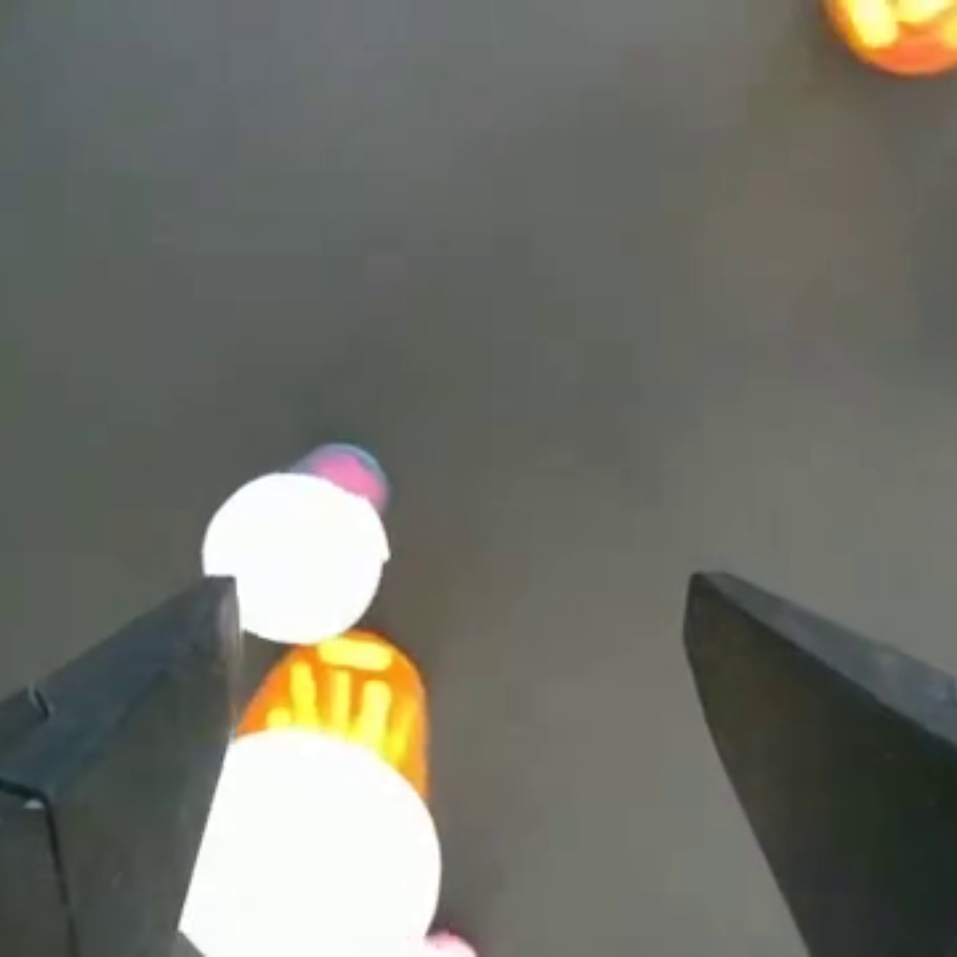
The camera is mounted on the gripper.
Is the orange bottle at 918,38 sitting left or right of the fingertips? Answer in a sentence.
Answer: With the gripper as reference, the orange bottle at 918,38 sits to the right.
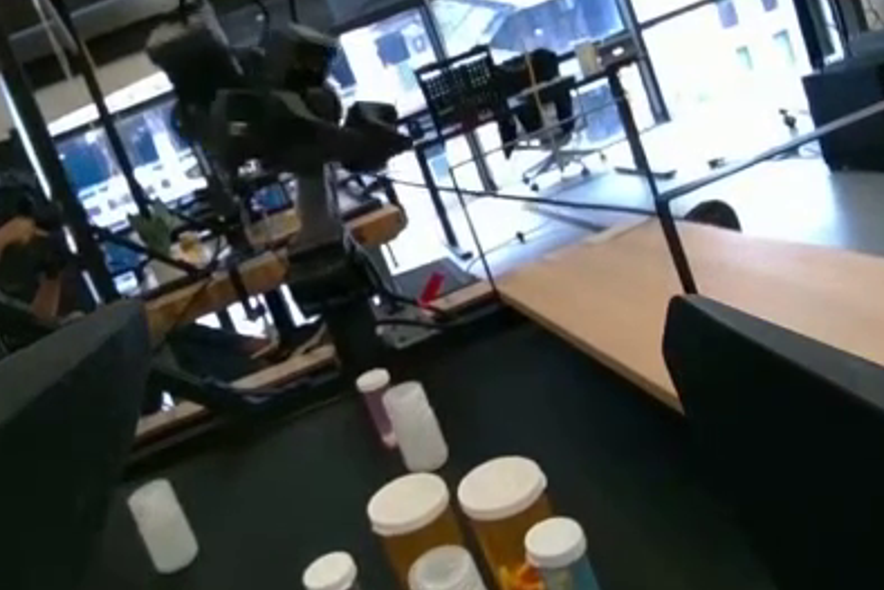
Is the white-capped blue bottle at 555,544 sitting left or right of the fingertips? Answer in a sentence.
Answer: With the gripper as reference, the white-capped blue bottle at 555,544 sits to the right.
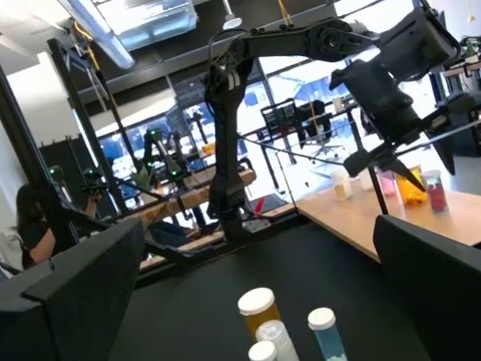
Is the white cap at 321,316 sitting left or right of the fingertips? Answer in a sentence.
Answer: With the gripper as reference, the white cap at 321,316 sits to the right.
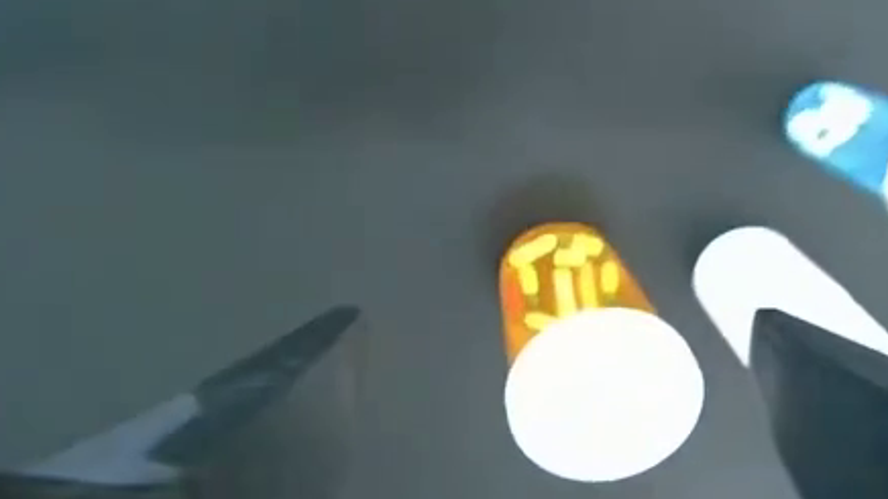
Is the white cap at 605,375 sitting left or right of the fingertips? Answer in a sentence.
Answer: With the gripper as reference, the white cap at 605,375 sits to the right.
